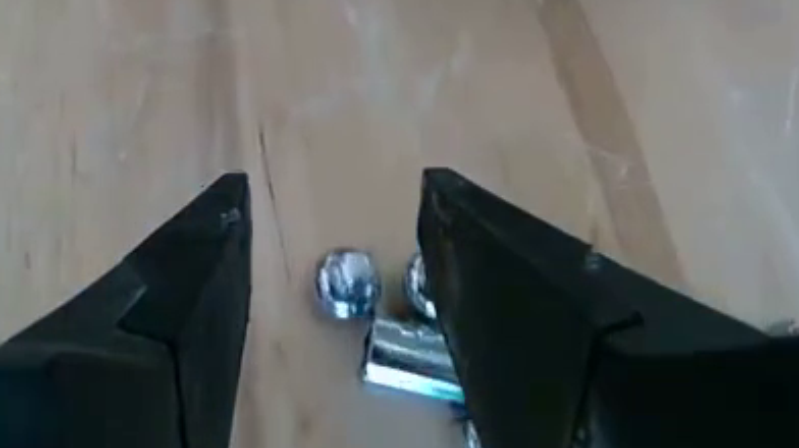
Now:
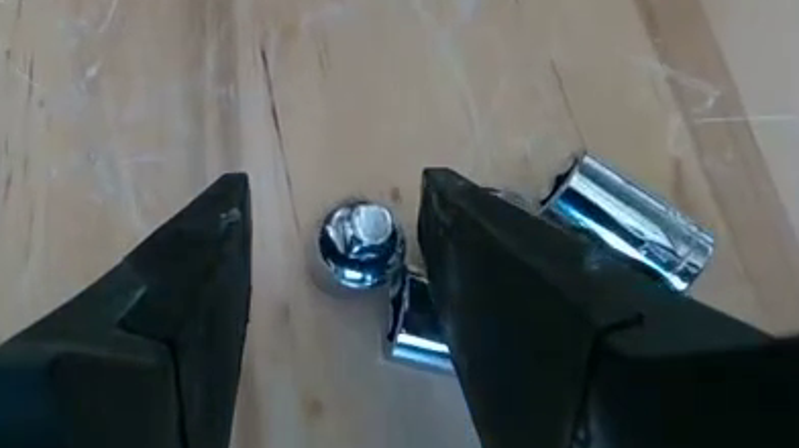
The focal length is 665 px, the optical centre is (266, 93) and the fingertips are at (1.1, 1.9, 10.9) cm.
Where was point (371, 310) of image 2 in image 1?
[355, 340]
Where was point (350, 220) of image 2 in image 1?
[338, 265]
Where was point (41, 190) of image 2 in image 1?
[86, 254]
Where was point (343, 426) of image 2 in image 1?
[332, 441]
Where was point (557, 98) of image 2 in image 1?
[499, 170]
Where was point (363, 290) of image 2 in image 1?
[350, 319]
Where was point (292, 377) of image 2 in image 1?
[287, 397]
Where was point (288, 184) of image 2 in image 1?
[281, 245]
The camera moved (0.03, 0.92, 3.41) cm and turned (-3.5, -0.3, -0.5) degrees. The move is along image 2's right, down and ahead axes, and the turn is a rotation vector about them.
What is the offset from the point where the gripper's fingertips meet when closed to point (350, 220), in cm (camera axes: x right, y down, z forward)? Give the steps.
Same point in image 1: (338, 265)
Lens distortion: small, but there's too little parallax to triangulate reliably
Depth by eye ≈ 11.6 cm
Right of the camera = (x − centre x) × depth ÷ focal length = (350 − 266) × 11.6 ÷ 665 = 1.5 cm
Down from the camera = (y − centre y) × depth ÷ focal length = (220 − 93) × 11.6 ÷ 665 = 2.2 cm
Offset = (right, down, depth) − fingertips = (1.5, 2.2, 11.6) − (1.1, 1.9, 10.9) = (0.4, 0.3, 0.7) cm
Is that point where the fingertips would close? maybe
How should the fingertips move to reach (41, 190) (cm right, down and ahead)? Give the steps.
Same point in image 1: (86, 254)
Lens distortion: small
With the camera's turn undone = (86, 254) rotated by (3.5, 0.3, 0.5) degrees = (91, 210)
Parallax in x = 91 − 41 = 50 px
Pixels from centre = 91 − 266 = -175 px
Depth = (focal length × move right − pixels from centre × move ahead) ÷ parallax = (665 × 0.03 − (-175) × 3.41) ÷ 50 = (19.95 − (-596.75)) ÷ 50 = 616.7 ÷ 50 = 12.3 cm
Right of the camera = (x − centre x) × depth ÷ focal length = (41 − 266) × 12.3 ÷ 665 = -4.2 cm
Down from the camera = (y − centre y) × depth ÷ focal length = (190 − 93) × 12.3 ÷ 665 = 1.8 cm
Offset = (right, down, depth) − fingertips = (-4.2, 1.8, 12.3) − (1.1, 1.9, 10.9) = (-5.3, -0.1, 1.4) cm
Is that point where the fingertips would close? no
